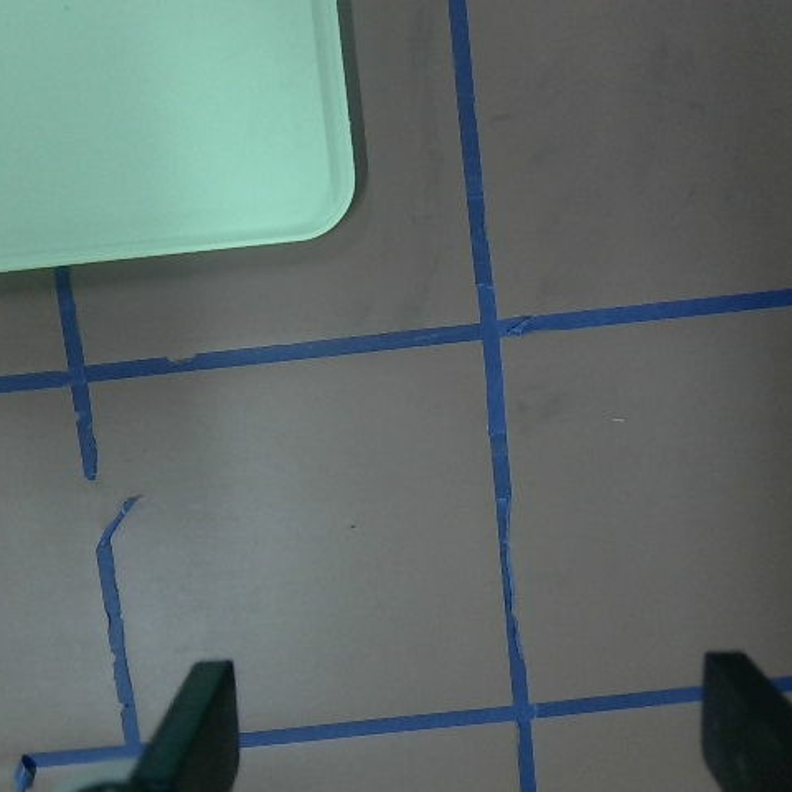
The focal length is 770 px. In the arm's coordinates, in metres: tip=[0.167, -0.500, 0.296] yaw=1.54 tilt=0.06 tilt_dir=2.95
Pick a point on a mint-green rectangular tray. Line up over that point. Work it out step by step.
Mint-green rectangular tray: pixel (53, 131)
Going straight down, the gripper lands at: (428, 470)
Offset right in the image ≈ -0.207 m
Offset up in the image ≈ 0.199 m
Image right, in the arm's axes = (cos(yaw), sin(yaw)) = (cos(1.54), sin(1.54)) = (0.031, 1.000)
Image up, in the arm's axes = (-sin(yaw), cos(yaw)) = (-1.000, 0.031)
Move = offset right × image right + offset up × image up = -0.207 × (0.031, 1.000) + 0.199 × (-1.000, 0.031) = (-0.205, -0.201) m
New position = tip + move = (0.167, -0.500) + (-0.205, -0.201) = (-0.038, -0.701) m
Distance to move = √((-0.205)² + (-0.201)²) = 0.287 m
Lined up before the move (within 0.02 m)? 0.287 ≥ 0.02, so no
